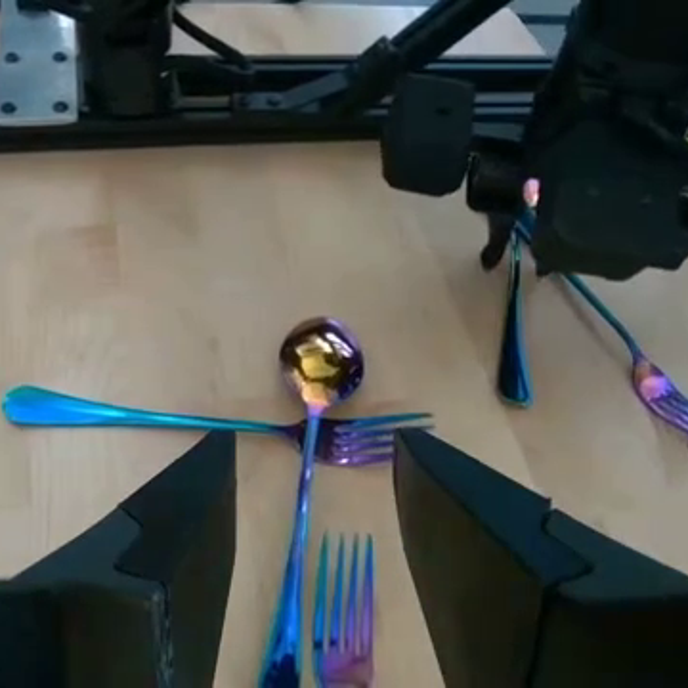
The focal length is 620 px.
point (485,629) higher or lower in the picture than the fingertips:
Lower.
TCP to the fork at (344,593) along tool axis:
11 cm.
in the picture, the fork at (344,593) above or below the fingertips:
Below.
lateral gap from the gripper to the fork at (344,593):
2 cm right.
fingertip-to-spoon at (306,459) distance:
18 cm.
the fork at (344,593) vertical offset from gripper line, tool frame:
13 cm down.
